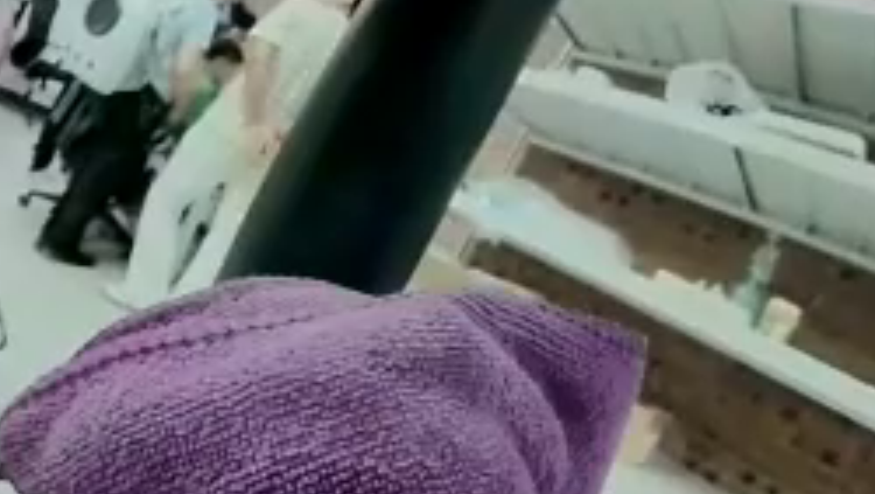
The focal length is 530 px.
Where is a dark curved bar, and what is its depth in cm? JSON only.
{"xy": [400, 117], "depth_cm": 13.1}
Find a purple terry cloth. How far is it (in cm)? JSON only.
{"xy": [400, 439], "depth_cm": 7.8}
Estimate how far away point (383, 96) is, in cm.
13.0
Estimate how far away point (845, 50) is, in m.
1.270
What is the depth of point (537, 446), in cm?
9.4
